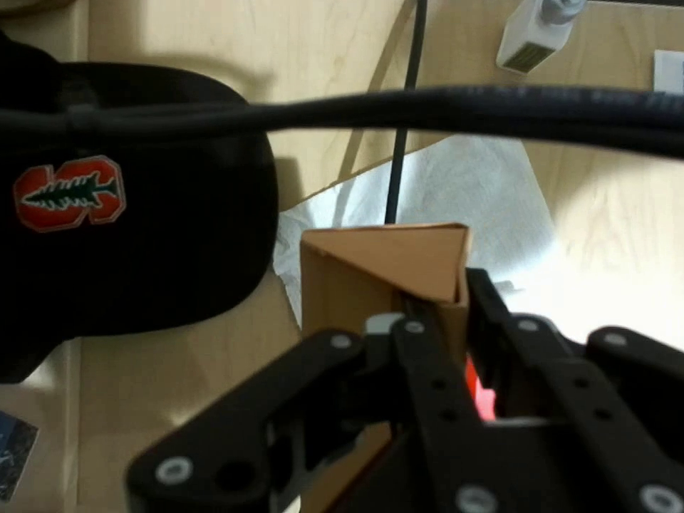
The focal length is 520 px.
camera depth of the surface at 271,395:
102 mm
direct distance the surface at 292,179–the surface at 494,308:
212 mm
3D distance between the surface at 256,382 and the surface at 53,398:
277 mm
